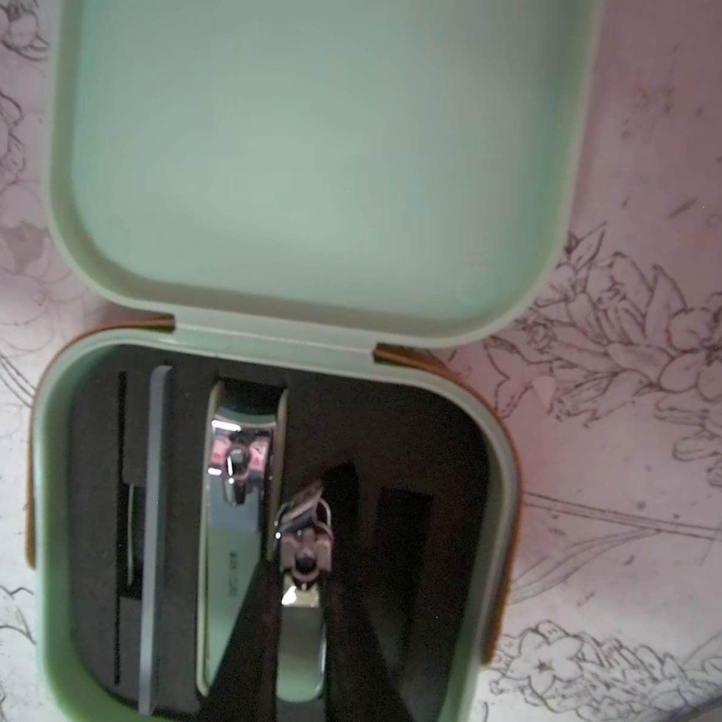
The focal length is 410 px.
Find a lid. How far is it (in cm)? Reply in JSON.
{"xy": [316, 163], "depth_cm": 9.0}
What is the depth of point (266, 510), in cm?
9.6
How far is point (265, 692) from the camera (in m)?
0.061
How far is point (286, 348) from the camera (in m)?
0.090
